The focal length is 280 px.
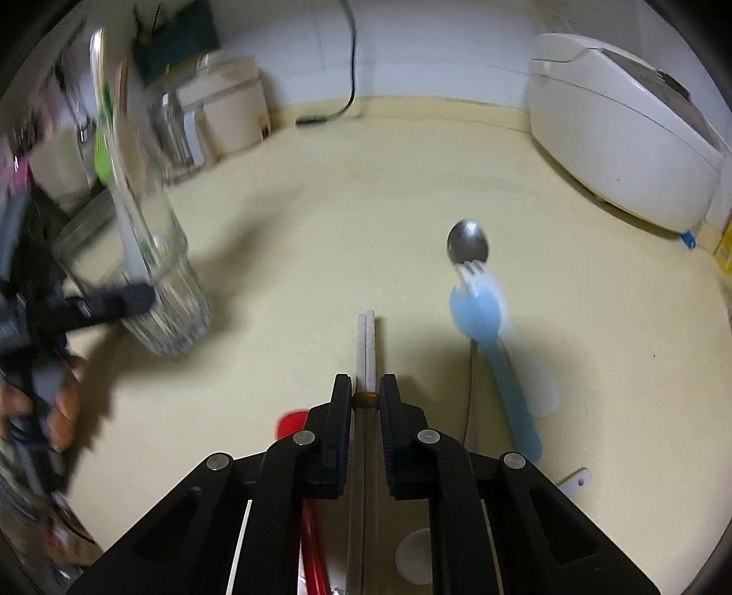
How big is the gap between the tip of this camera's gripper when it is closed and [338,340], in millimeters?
41

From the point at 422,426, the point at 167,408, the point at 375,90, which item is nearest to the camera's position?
the point at 422,426

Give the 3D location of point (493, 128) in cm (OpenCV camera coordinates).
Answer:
(24.8, -34.3, 40.3)

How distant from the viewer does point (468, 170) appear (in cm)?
28.6

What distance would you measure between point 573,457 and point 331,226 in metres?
0.24

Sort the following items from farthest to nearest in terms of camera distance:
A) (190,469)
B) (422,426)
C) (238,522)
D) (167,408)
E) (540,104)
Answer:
(540,104), (167,408), (190,469), (422,426), (238,522)

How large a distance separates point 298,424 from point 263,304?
0.09 m

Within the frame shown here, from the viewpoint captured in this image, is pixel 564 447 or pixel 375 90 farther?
pixel 375 90

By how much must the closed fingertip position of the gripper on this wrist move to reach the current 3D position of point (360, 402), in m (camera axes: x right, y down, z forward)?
(-0.002, 0.004, -0.008)

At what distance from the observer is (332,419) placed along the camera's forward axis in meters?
0.09

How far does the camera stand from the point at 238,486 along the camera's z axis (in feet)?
0.20

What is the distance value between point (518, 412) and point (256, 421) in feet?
0.45

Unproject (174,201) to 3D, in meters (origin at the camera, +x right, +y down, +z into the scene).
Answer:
(-0.301, -0.178, 0.355)

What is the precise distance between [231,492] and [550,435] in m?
0.14

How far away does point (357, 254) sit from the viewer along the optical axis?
0.681 ft

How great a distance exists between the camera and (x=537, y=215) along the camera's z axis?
8.65 inches

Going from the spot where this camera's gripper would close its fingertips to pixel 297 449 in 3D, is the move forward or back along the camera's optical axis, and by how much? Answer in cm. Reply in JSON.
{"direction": "back", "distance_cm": 5.8}

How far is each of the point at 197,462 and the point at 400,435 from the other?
4.72 inches

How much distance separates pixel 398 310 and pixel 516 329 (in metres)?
0.07

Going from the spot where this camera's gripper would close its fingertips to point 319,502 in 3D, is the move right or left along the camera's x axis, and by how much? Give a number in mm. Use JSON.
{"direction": "left", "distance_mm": 20}

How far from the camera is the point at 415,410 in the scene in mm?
94

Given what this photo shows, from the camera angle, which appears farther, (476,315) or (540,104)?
(540,104)

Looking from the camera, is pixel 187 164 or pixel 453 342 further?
pixel 187 164

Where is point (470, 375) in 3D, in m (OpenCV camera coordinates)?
(0.057, 0.034, 0.138)

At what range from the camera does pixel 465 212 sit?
0.754 ft

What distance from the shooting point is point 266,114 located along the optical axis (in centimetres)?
45.2

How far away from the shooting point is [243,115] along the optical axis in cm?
39.4
